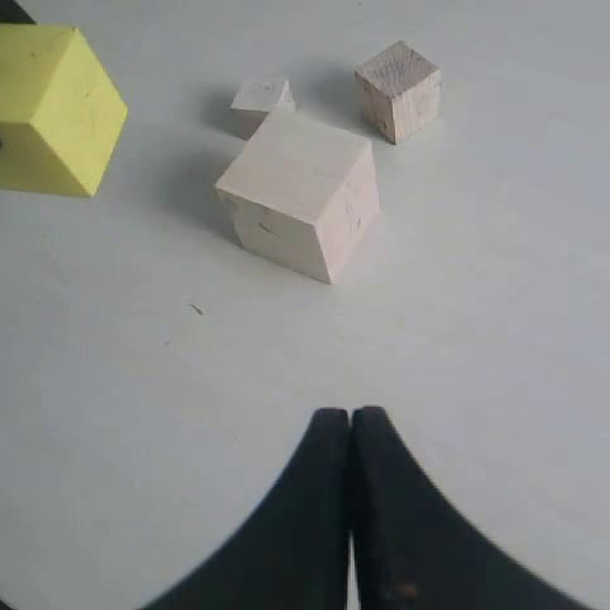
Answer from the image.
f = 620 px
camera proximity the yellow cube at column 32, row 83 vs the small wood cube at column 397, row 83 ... The yellow cube
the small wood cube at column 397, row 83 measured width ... 8 centimetres
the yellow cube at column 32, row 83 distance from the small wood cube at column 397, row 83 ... 31 centimetres
